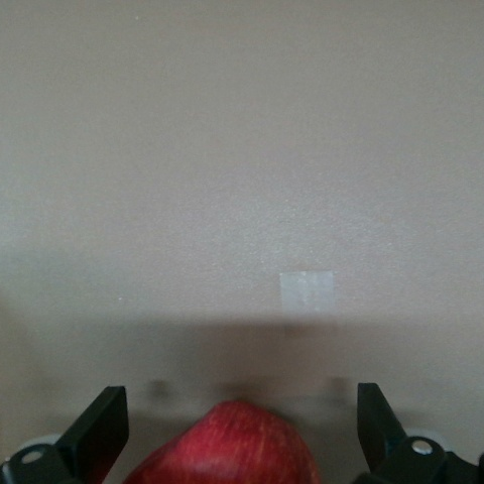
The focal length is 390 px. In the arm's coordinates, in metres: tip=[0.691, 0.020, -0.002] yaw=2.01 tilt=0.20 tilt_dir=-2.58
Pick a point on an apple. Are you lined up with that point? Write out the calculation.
Apple: at (231, 449)
Going straight down, the gripper lands at: (244, 394)
Gap right in the picture ≈ -0.002 m
Gap up in the picture ≈ -0.010 m
Picture right, in the arm's axes = (cos(yaw), sin(yaw)) = (cos(2.01), sin(2.01)) = (-0.425, 0.905)
Picture up, in the arm's axes = (-sin(yaw), cos(yaw)) = (-0.905, -0.425)
Move = gap right × picture right + gap up × picture up = -0.002 × (-0.425, 0.905) + (-0.010) × (-0.905, -0.425) = (0.010, 0.002) m
Goal = tip + move = (0.691, 0.020) + (0.010, 0.002) = (0.701, 0.022) m
Length of the move = √(0.010² + 0.002²) = 0.010 m
Lined up (within 0.02 m)? 0.010 < 0.02, so yes
